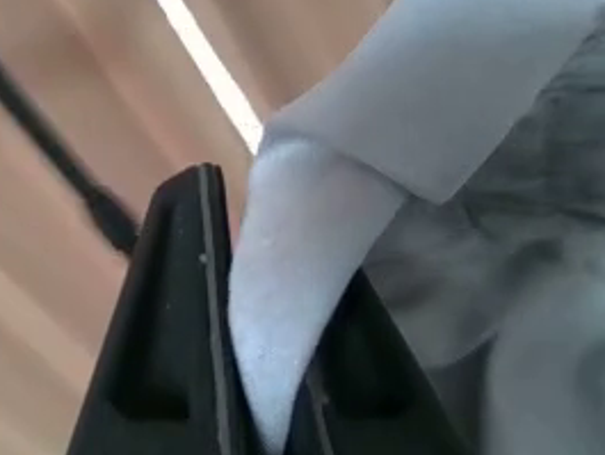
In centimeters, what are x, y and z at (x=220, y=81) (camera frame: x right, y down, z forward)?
(-9.3, -16.2, 82.7)

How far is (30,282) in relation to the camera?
99.0 centimetres

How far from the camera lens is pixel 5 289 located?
0.989m

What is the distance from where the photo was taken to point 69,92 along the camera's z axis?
834 millimetres

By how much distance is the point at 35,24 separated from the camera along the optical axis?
2.533ft

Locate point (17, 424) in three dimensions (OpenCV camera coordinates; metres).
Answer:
(-0.489, 0.337, 1.226)

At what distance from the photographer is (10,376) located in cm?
113.9

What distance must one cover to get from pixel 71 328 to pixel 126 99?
38.4 cm

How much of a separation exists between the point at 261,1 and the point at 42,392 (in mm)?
754

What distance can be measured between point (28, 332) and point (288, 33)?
0.596 m

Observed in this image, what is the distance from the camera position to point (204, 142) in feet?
3.011

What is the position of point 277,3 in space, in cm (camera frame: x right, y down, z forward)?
(-2.9, -23.6, 79.4)

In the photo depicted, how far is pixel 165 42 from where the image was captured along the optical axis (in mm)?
798

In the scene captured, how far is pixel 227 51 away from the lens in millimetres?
799

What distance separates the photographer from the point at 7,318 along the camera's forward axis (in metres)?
1.052
